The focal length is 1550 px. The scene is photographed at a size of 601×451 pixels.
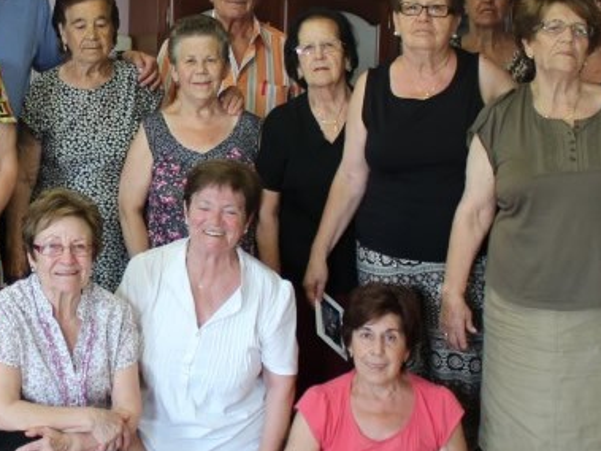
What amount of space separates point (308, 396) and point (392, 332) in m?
0.25

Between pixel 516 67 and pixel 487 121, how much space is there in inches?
25.5

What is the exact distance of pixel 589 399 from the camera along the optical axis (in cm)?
364

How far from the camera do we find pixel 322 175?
3925mm

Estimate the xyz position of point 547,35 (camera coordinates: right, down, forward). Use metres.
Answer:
(0.53, -0.42, 3.55)

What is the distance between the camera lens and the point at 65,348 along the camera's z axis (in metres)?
3.50

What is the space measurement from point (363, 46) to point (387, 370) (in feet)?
10.9

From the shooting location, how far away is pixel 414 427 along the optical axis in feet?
11.7

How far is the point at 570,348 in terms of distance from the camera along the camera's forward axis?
11.8ft

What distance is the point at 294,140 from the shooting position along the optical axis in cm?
392

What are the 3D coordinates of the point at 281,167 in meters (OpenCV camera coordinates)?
(-0.05, -0.14, 3.93)

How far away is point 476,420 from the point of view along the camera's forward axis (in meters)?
4.04

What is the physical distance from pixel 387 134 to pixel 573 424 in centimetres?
79

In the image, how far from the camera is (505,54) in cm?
437

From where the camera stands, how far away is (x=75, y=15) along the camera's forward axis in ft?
12.7

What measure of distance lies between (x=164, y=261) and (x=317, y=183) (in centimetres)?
48

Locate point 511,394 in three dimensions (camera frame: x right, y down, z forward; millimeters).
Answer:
(473, 386, 3677)

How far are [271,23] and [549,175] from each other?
3112mm
